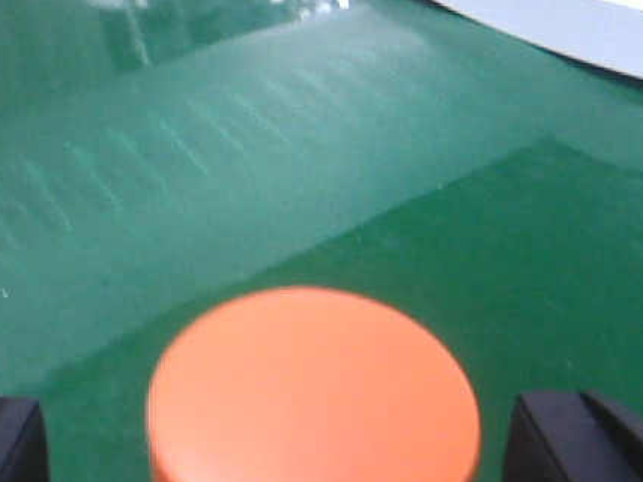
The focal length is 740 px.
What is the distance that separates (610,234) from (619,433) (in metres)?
0.189

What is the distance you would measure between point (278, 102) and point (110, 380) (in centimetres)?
17.3

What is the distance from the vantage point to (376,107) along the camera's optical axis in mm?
339

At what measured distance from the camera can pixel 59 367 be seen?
20.2cm

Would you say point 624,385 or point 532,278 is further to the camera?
point 532,278

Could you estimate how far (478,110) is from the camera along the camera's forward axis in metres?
0.343

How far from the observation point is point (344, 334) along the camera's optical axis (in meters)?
0.108

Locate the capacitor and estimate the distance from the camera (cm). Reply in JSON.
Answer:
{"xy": [313, 431], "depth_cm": 9.4}

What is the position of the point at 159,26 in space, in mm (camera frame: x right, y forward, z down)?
(-86, 396, -115)

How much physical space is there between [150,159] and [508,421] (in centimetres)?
16.7

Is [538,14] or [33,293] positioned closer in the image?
[33,293]

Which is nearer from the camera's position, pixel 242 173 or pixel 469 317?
pixel 469 317

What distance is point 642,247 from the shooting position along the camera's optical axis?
26.8 cm

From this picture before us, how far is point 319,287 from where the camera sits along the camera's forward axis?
238 millimetres

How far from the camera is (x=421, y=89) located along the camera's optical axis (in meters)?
0.355

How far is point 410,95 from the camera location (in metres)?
0.351

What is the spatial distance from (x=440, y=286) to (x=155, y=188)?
0.111 m

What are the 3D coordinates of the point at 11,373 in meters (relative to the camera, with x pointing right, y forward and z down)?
(-0.085, 0.199, 0.036)
